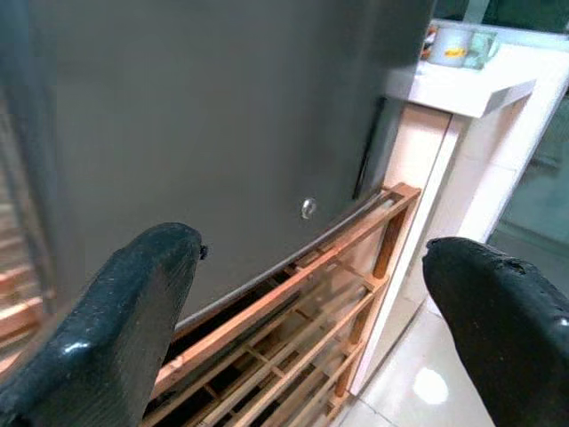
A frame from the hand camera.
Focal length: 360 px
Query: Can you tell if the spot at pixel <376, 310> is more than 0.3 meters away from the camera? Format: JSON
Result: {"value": true}
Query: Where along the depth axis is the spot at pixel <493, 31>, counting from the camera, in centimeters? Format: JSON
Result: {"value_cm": 85.7}
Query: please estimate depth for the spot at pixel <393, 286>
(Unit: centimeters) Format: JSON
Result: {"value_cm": 67.0}
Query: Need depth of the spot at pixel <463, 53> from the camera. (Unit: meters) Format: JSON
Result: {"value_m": 0.808}
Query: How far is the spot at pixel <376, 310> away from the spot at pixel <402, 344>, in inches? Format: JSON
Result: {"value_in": 16.8}
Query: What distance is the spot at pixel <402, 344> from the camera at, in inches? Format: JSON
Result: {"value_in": 40.9}
